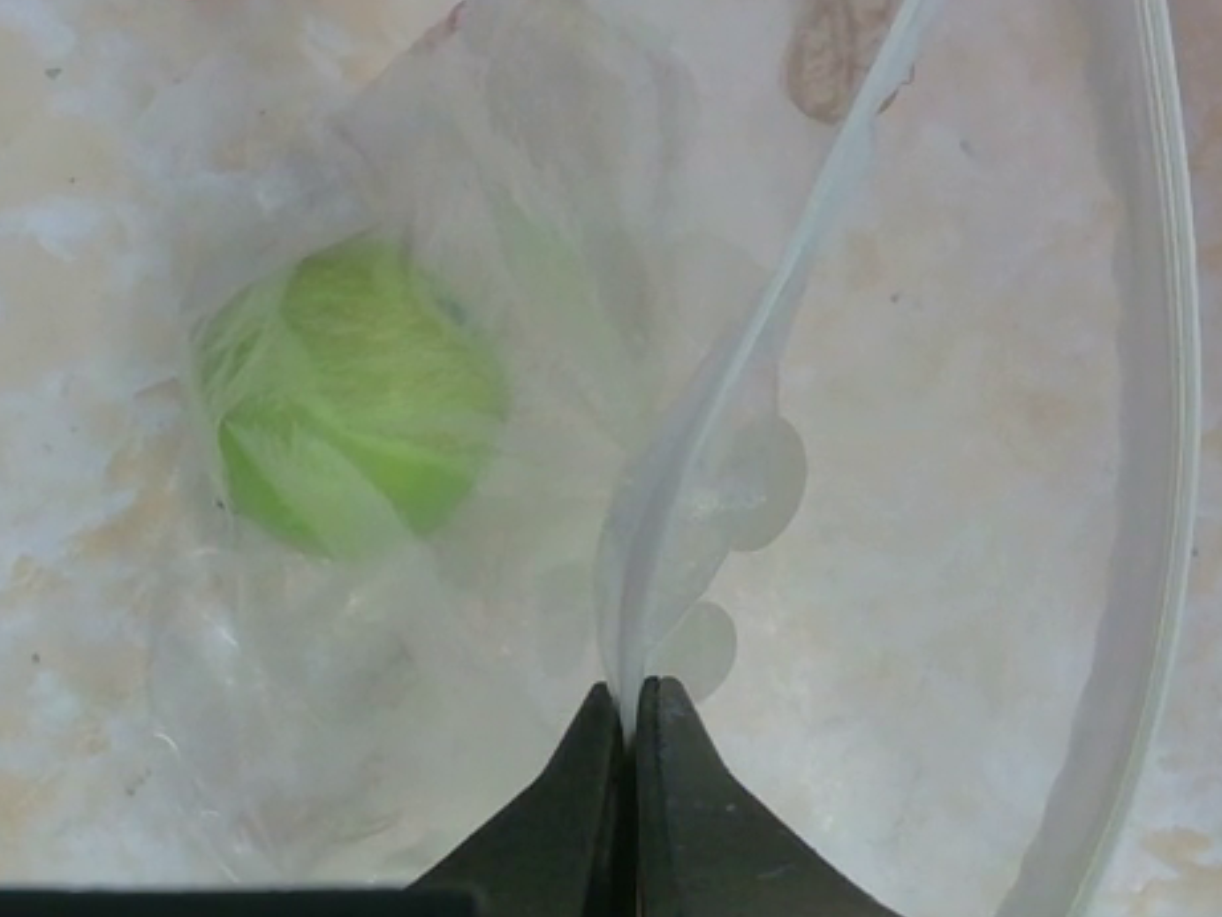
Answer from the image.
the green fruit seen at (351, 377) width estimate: 8.1 cm.
